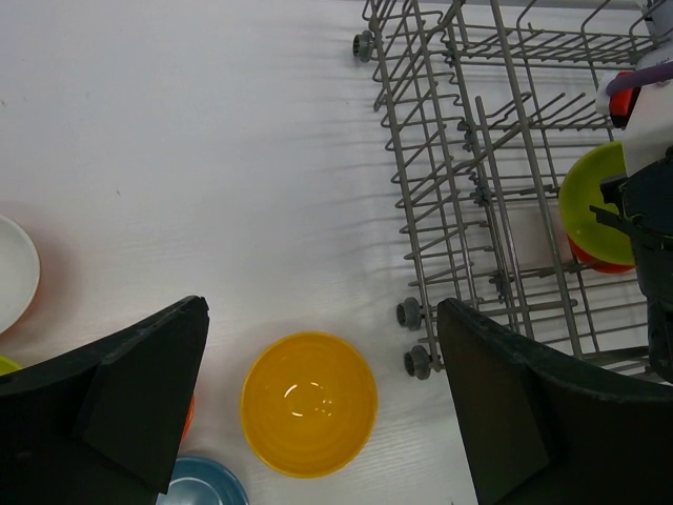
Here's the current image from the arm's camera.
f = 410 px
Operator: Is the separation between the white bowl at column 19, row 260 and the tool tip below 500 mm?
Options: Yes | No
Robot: Yes
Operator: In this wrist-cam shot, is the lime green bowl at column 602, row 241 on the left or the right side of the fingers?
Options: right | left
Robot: right
